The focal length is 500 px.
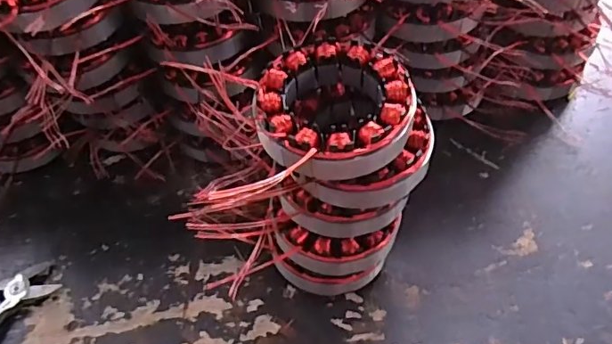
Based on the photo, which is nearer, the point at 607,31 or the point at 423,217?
the point at 423,217

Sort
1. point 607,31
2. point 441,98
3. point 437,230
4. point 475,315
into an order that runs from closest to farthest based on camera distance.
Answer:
point 475,315 → point 437,230 → point 441,98 → point 607,31

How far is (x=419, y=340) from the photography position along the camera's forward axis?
350 millimetres

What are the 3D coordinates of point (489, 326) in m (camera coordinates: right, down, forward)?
(0.123, 0.103, 0.354)

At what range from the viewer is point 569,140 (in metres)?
0.445

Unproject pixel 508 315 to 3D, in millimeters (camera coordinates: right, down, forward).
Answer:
(138, 97, 358)

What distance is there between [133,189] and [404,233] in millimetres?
231

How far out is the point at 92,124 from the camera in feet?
1.330

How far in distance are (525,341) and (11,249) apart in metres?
0.390

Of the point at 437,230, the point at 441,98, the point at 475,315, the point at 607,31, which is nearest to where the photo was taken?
the point at 475,315

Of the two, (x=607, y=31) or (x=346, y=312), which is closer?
(x=346, y=312)

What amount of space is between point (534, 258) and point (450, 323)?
8.4 cm

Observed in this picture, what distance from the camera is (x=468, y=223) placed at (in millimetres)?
403

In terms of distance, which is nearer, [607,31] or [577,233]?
[577,233]

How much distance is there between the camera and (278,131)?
0.259 metres

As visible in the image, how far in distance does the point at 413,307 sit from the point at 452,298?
0.029 meters

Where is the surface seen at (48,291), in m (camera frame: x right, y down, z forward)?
(-0.193, 0.089, 0.372)

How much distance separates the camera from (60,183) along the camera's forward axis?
433mm

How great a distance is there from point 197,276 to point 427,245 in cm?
17.6

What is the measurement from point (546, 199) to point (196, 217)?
0.287 metres

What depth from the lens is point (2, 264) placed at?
0.388 meters

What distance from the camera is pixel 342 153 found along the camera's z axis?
251 millimetres

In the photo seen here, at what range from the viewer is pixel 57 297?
0.372m
